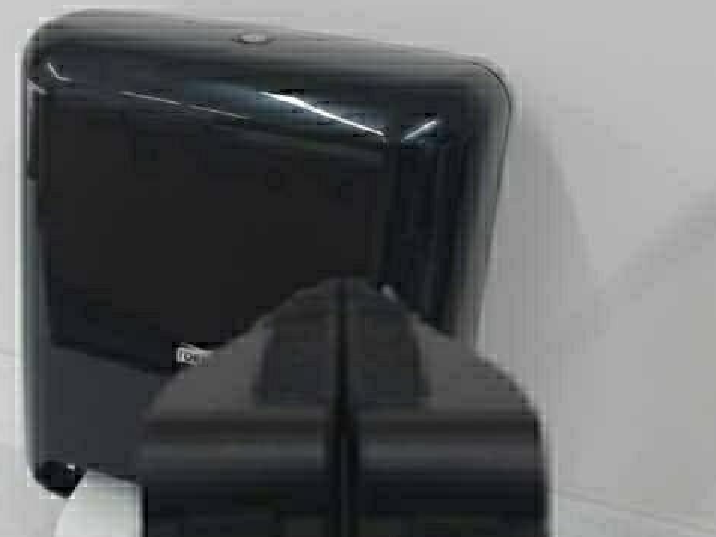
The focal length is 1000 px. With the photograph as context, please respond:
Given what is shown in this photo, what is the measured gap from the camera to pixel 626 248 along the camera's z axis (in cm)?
69.7

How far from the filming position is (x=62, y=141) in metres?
0.61

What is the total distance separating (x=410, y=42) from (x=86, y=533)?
40.3cm

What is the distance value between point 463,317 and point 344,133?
0.14 m

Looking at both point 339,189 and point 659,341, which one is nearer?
point 339,189

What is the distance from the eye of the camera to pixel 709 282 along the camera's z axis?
27.08 inches

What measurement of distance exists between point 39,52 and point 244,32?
12.7 cm

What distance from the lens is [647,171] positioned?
675 mm

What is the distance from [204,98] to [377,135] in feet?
0.34

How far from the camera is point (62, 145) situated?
0.61 metres

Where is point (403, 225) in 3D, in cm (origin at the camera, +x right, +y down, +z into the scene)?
(2.6, -2.4, 56.7)

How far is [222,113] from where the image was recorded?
57.5 cm

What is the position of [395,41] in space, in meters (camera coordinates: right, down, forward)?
(0.026, -0.156, 0.691)

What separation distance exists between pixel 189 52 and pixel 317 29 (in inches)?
5.58

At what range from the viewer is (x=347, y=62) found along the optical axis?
58.0 centimetres

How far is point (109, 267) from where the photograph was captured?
2.063 ft

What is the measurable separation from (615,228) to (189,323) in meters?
0.30

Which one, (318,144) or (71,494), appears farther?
(71,494)

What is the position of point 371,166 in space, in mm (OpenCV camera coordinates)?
(8, -57, 557)

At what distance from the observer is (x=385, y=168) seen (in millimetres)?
557
